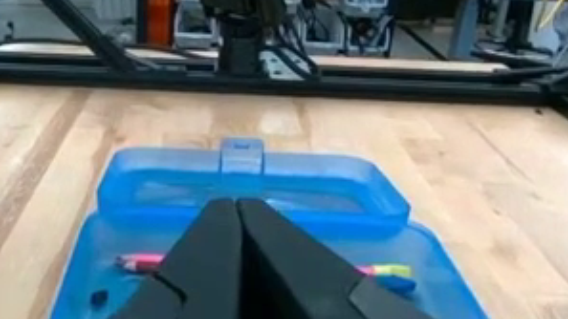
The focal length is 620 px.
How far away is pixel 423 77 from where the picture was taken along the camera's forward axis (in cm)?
77.5

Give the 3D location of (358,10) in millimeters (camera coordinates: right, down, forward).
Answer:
(247, -514, 2169)

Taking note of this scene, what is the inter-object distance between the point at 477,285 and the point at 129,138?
32.0 centimetres

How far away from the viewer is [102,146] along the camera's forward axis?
553mm

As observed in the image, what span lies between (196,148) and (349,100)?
222 mm

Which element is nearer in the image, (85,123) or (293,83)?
(85,123)

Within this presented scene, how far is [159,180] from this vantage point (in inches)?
19.27

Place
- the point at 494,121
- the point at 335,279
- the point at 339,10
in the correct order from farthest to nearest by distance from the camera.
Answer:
the point at 339,10
the point at 494,121
the point at 335,279

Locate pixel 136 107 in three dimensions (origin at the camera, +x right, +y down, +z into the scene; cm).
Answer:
(-15.8, -5.5, 64.6)

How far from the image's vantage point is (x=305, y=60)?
2.410ft

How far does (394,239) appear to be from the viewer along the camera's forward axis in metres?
0.418

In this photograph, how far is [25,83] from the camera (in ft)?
2.243

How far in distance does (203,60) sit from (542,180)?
397mm

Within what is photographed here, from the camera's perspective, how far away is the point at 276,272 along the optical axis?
0.078m

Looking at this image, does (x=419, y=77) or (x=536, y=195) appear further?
(x=419, y=77)

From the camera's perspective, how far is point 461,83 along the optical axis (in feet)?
2.486

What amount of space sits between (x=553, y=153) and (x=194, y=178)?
1.142 ft

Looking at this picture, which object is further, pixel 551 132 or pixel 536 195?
pixel 551 132

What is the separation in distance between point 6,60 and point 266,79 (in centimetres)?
31.9

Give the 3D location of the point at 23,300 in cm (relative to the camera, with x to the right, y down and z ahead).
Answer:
(-15.2, 8.3, 34.8)

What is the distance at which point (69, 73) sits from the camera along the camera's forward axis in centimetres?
69.0

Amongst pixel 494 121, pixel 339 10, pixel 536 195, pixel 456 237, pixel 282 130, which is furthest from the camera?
pixel 339 10

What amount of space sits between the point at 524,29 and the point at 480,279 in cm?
342.3
